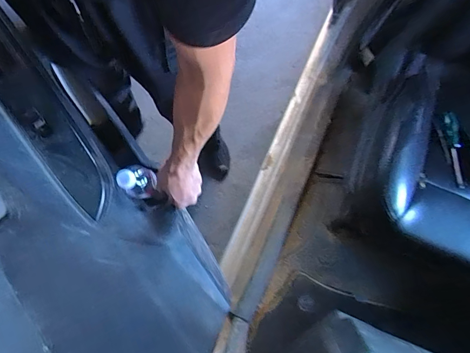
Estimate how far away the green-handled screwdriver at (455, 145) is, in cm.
72.4
